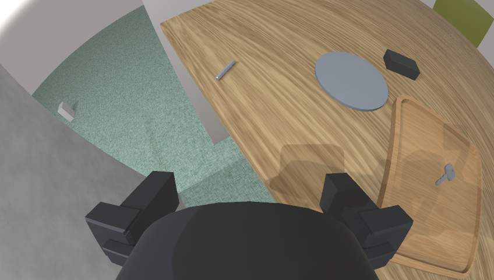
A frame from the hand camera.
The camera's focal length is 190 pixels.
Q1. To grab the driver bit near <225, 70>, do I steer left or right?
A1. Left

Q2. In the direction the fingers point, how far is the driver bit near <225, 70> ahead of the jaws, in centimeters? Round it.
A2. 13 cm

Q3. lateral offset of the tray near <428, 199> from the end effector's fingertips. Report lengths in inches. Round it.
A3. Right: 7 in

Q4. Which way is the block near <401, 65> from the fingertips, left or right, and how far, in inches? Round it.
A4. Right: 8 in

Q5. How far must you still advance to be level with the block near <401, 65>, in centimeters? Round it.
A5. 12 cm

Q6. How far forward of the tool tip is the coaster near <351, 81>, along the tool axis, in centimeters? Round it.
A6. 11 cm

